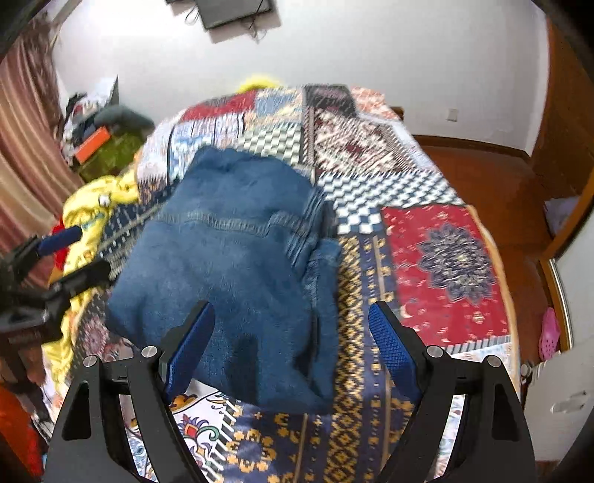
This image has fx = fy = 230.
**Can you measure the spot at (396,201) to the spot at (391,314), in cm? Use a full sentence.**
The actual distance between the spot at (396,201) and the spot at (391,314) is close to 27.9 cm.

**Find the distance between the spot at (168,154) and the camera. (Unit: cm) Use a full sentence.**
In camera coordinates, the spot at (168,154) has a depth of 53.3 cm.

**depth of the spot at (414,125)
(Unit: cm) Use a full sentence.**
In camera coordinates, the spot at (414,125) has a depth of 120.4 cm.

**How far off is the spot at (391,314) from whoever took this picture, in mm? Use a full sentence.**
Looking through the camera, the spot at (391,314) is about 93 mm away.

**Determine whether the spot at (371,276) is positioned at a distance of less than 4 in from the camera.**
nope

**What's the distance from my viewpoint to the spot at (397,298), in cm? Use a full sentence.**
The spot at (397,298) has a depth from the camera of 21.9 cm.

